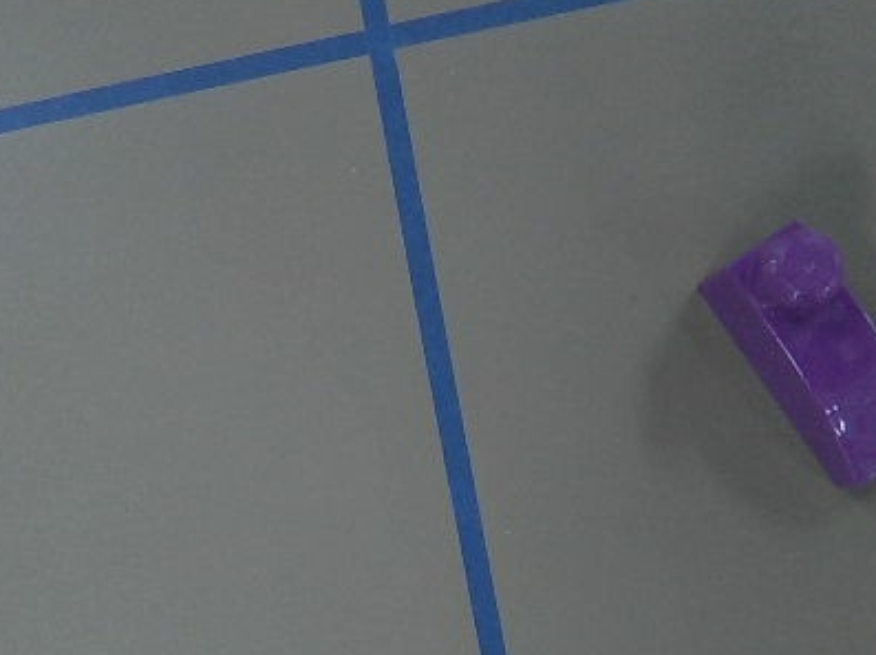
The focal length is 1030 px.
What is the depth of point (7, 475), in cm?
41.9
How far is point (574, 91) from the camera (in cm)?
40.2
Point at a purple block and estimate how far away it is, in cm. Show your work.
Pixel: (819, 353)
Opposite edges: (771, 394), (874, 322)
Apparent size = √((874 − 771)² + (394 − 322)²) = 126 px
Actual size ≈ 4.4 cm
Distance = focal length × actual size / apparent size = 1030 × 4.4 / 126 = 36.0 cm
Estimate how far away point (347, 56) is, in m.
0.409
